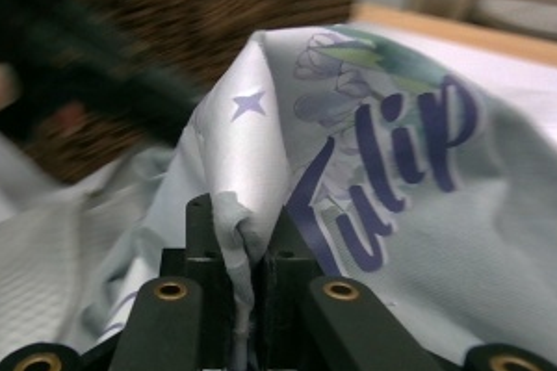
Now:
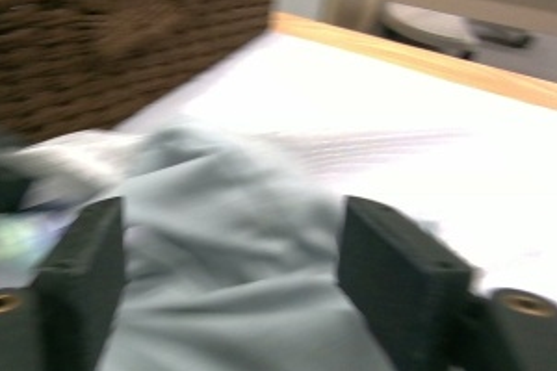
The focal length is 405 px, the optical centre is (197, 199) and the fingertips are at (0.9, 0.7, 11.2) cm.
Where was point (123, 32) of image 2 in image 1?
[223, 15]
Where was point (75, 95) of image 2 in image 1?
[179, 70]
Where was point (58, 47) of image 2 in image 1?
[173, 25]
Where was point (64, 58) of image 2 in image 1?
[175, 36]
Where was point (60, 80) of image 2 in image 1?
[169, 56]
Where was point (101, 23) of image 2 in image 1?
[207, 6]
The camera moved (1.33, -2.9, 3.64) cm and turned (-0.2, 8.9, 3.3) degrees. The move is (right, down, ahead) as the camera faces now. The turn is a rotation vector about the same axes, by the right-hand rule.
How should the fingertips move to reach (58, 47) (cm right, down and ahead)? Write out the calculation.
Match in image 1: (173, 25)
Lens distortion: small
Corrected for the turn = (173, 25) rotated by (0.2, -8.9, -3.3) degrees = (98, 23)
Disparity in x = 98 - 58 = 40 px
Pixels from centre = 98 - 197 = -99 px
Depth = (focal length · move right - pixels from centre · move ahead) / disparity = (405 · 1.33 - (-99) · 3.64) / 40 = (538.65 - (-360.36)) / 40 = 899.01 / 40 = 22.5 cm
Right of the camera = (x - centre x) · depth / focal length = (58 - 197) · 22.5 / 405 = -7.7 cm
Down from the camera = (y - centre y) · depth / focal length = (47 - 199) · 22.5 / 405 = -8.4 cm
From the fingertips = (right, down, depth) - fingertips = (-7.7, -8.4, 22.5) - (0.9, 0.7, 11.2) = (-8.6, -9.1, 11.3) cm
Between the fingers? no
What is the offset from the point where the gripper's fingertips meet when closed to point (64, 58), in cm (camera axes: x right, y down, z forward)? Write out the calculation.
Match in image 1: (175, 36)
Lens distortion: small
Corrected for the turn = (175, 36) rotated by (0.2, -8.9, -3.3) degrees = (101, 34)
Disparity in x = 101 - 64 = 37 px
Pixels from centre = 101 - 197 = -96 px
Depth = (focal length · move right - pixels from centre · move ahead) / disparity = (405 · 1.33 - (-96) · 3.64) / 37 = (538.65 - (-349.44)) / 37 = 888.09 / 37 = 24.0 cm
Right of the camera = (x - centre x) · depth / focal length = (64 - 197) · 24.0 / 405 = -7.9 cm
Down from the camera = (y - centre y) · depth / focal length = (58 - 199) · 24.0 / 405 = -8.4 cm
From the fingertips = (right, down, depth) - fingertips = (-7.9, -8.4, 24.0) - (0.9, 0.7, 11.2) = (-8.8, -9.1, 12.8) cm
Between the fingers? no
